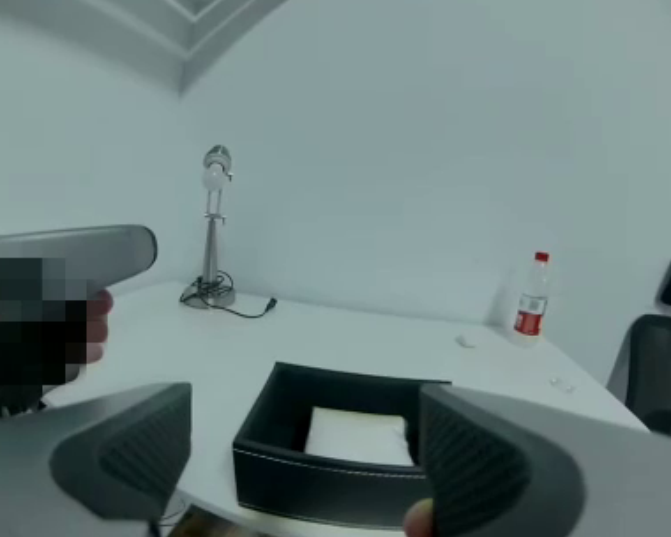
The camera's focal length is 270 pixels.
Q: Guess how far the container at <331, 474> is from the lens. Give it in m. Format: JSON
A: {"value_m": 0.175}
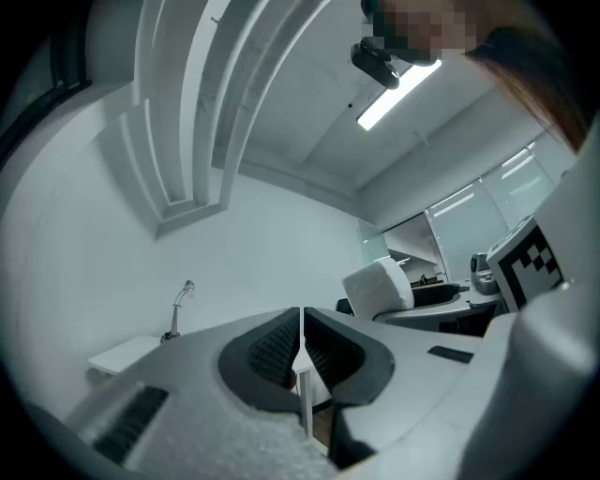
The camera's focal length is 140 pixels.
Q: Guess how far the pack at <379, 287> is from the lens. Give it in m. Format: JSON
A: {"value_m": 0.125}
